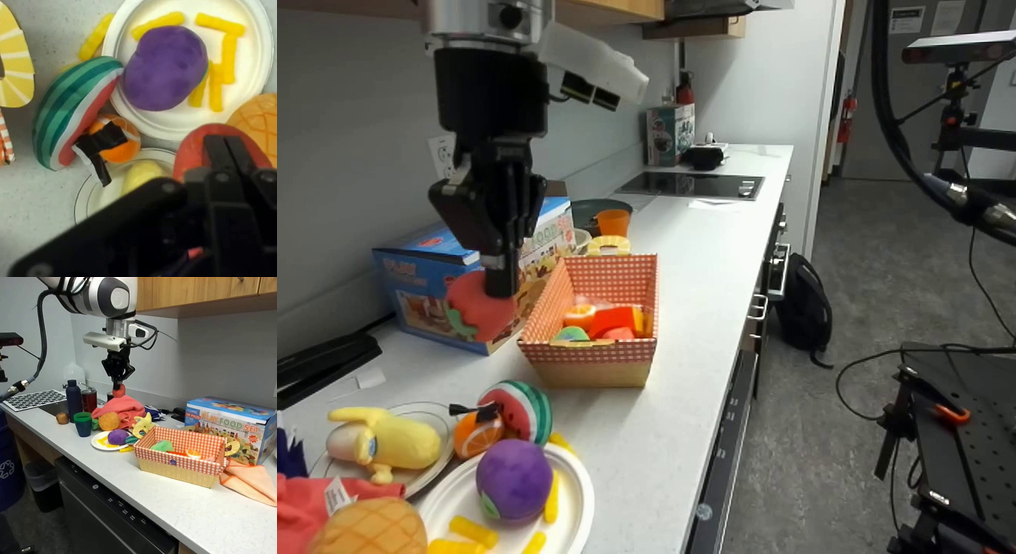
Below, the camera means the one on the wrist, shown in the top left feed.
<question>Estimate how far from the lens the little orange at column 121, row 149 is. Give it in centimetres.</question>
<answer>That's 36.7 cm.</answer>
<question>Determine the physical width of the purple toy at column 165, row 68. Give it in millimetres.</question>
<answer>About 64 mm.</answer>
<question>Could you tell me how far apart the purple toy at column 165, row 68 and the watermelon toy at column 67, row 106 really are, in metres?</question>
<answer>Looks like 0.091 m.</answer>
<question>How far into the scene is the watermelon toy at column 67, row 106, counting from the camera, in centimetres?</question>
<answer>The depth is 33.4 cm.</answer>
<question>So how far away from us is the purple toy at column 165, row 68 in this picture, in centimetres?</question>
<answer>About 33.2 cm.</answer>
